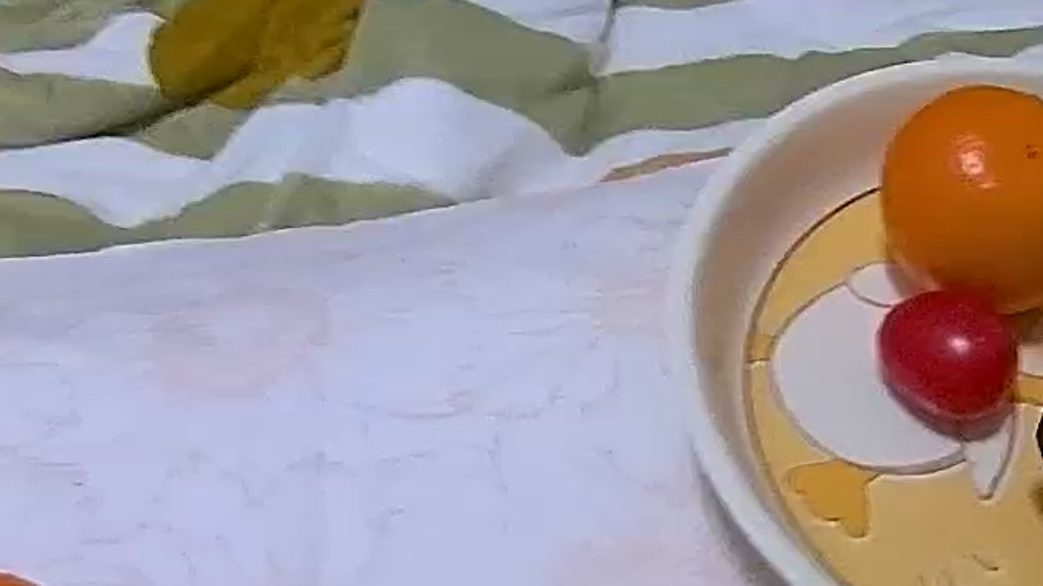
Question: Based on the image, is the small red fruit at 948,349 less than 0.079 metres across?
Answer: yes

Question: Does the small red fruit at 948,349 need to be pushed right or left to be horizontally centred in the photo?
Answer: left

